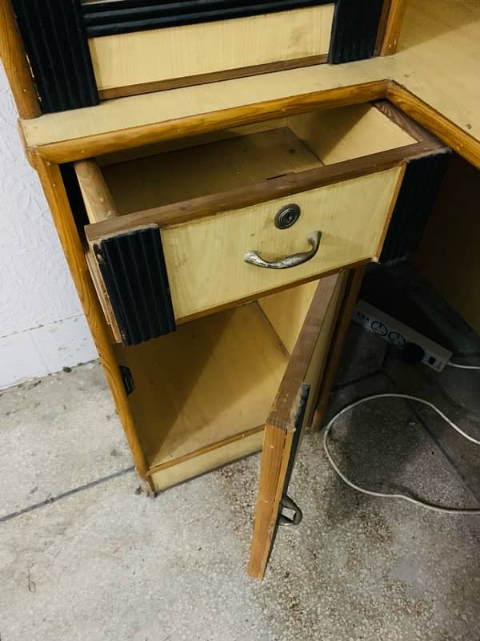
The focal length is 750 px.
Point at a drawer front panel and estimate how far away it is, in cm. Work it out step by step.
Location: (255, 229)
Edges: (169, 280), (394, 193)
Apparent size = √((394 − 169)² + (280 − 193)²) = 241 px
Physical size ≈ 28.0 cm
Depth = focal length × physical size / apparent size = 750 × 28.0 / 241 = 87.1 cm
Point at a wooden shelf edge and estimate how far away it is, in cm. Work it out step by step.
Location: (210, 121)
Edges: (34, 152), (387, 85)
Apparent size = √((387 − 34)² + (152 − 85)²) = 359 px
Physical size ≈ 40.7 cm
Depth = focal length × physical size / apparent size = 750 × 40.7 / 359 = 85.0 cm
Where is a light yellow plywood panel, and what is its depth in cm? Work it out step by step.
Location: (211, 46)
Edges: (94, 66), (331, 25)
Apparent size = √((331 − 94)² + (66 − 25)²) = 241 px
Physical size ≈ 27.9 cm
Depth = focal length × physical size / apparent size = 750 × 27.9 / 241 = 86.8 cm
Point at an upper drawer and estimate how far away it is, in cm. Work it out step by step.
Location: (242, 212)
Edges: (91, 267), (437, 142)
Apparent size = √((437 − 91)² + (267 − 142)²) = 368 px
Physical size ≈ 42.6 cm
Depth = focal length × physical size / apparent size = 750 × 42.6 / 368 = 86.8 cm
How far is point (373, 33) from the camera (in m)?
0.938
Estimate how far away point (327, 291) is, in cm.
99.8
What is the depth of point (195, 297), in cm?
88.1
